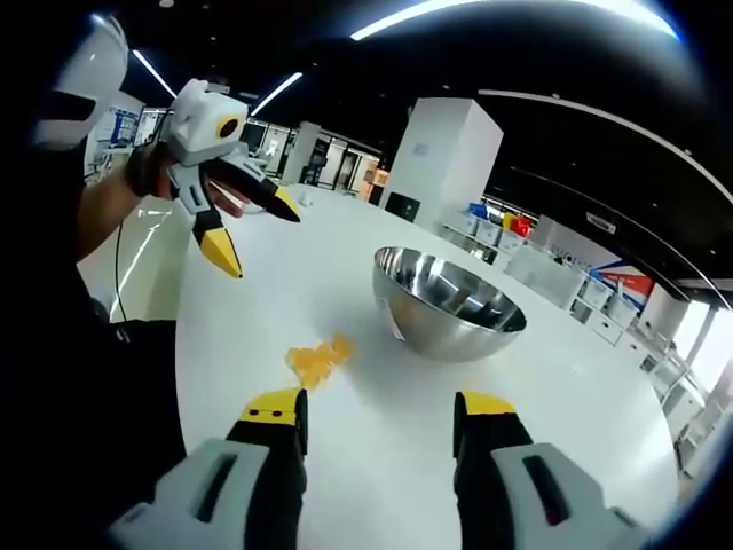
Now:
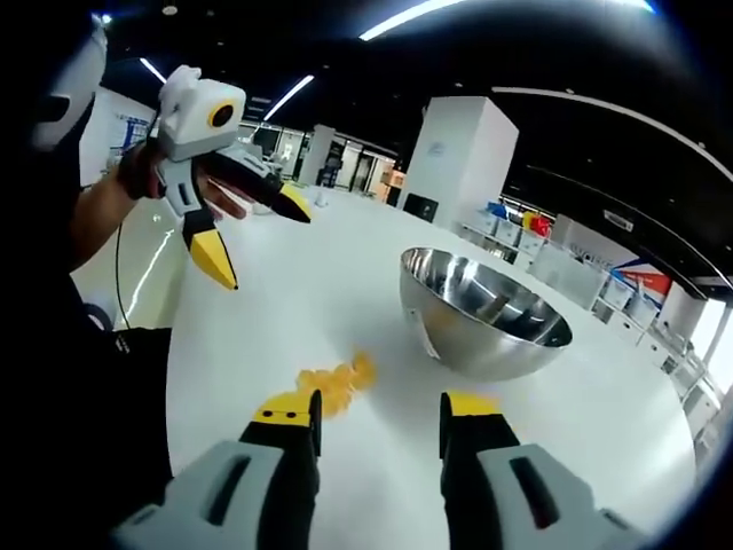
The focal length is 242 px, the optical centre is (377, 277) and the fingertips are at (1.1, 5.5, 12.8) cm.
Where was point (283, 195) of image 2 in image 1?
[277, 197]
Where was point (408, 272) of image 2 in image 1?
[380, 268]
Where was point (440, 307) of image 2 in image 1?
[406, 298]
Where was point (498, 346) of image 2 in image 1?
[458, 332]
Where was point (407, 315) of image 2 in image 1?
[378, 303]
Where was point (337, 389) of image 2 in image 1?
[319, 364]
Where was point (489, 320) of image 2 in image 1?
[452, 311]
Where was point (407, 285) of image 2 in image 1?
[378, 280]
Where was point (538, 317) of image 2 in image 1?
[498, 310]
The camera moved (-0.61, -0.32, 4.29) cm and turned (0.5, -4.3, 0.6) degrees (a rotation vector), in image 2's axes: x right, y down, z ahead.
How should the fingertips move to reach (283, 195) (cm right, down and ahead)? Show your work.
Same point in image 1: (277, 197)
Lens distortion: too large to triangulate
Estimated depth ≈ 22.4 cm
Right of the camera ≈ -9.7 cm
Down from the camera ≈ -8.4 cm
Offset = (right, down, depth) - fingertips = (-9.7, -8.4, 22.4) - (1.1, 5.5, 12.8) = (-10.8, -13.9, 9.6) cm
Between the fingers? no
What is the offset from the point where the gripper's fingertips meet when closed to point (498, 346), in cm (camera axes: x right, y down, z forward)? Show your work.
Same point in image 1: (458, 332)
Lens distortion: too large to triangulate
Estimated depth ≈ 14.9 cm
Right of the camera ≈ 8.4 cm
Down from the camera ≈ 4.8 cm
Offset = (right, down, depth) - fingertips = (8.4, 4.8, 14.9) - (1.1, 5.5, 12.8) = (7.3, -0.7, 2.1) cm
Between the fingers? no
